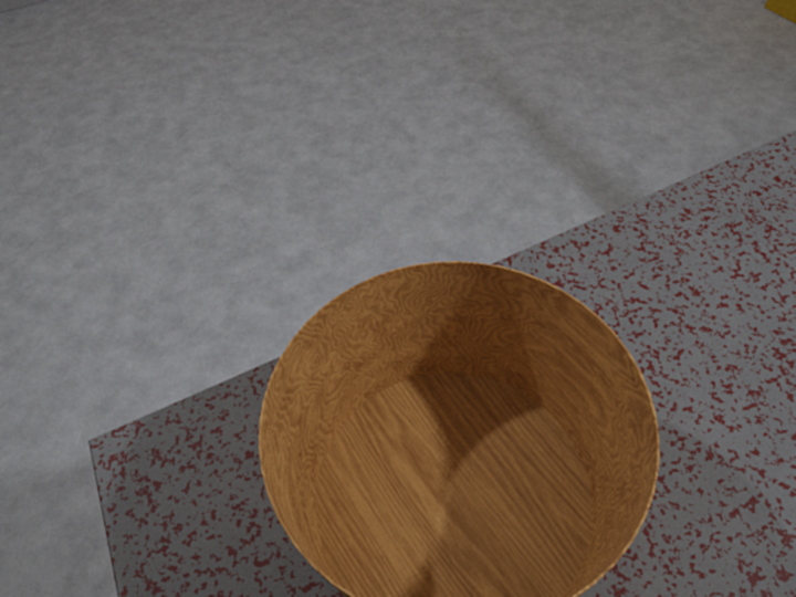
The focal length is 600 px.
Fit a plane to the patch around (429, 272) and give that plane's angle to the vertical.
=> 3 degrees
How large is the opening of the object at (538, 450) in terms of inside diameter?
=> 24.3 centimeters
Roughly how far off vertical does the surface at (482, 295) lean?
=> 4 degrees
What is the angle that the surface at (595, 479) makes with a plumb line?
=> 5 degrees
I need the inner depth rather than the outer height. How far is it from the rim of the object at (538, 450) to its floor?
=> 14.2 centimeters
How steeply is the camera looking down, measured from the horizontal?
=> 52 degrees
